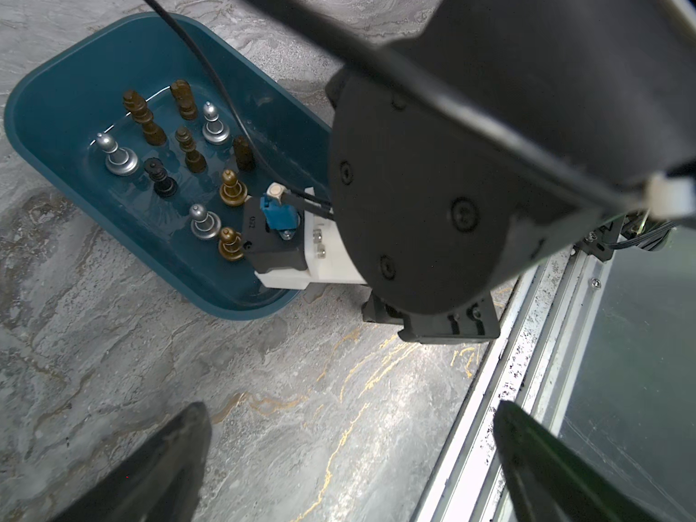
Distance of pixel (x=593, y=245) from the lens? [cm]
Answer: I'd say 33.8 centimetres.
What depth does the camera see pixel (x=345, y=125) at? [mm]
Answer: 75 millimetres, roughly.
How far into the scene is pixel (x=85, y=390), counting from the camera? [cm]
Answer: It's roughly 23.1 centimetres from the lens.
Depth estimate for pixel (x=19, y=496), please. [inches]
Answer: I'd estimate 8.3 inches.
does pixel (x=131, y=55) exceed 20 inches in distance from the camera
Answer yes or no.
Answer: No
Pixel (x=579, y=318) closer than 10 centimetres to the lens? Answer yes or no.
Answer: No
